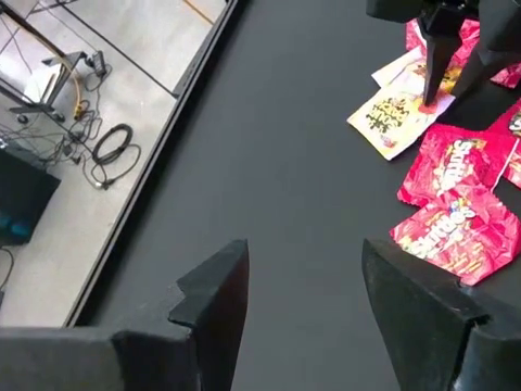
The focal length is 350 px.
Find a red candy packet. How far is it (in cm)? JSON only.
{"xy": [460, 152], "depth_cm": 30.0}
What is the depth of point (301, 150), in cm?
39.2
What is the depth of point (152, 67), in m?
2.37
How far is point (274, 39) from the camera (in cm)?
50.2
